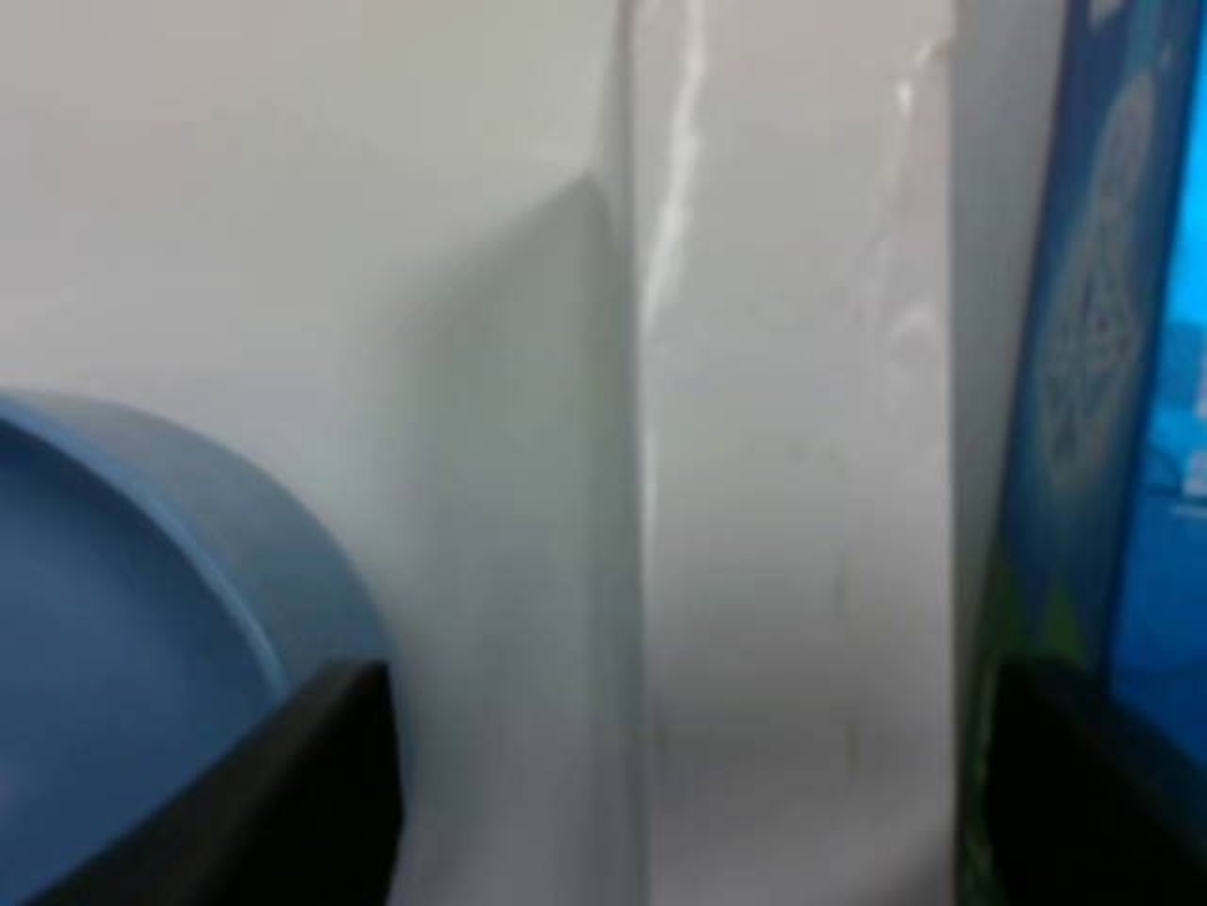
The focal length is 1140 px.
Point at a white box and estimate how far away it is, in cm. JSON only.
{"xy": [793, 474], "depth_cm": 9.5}
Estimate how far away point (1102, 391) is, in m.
0.120
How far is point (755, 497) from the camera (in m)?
0.095
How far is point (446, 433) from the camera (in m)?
0.172
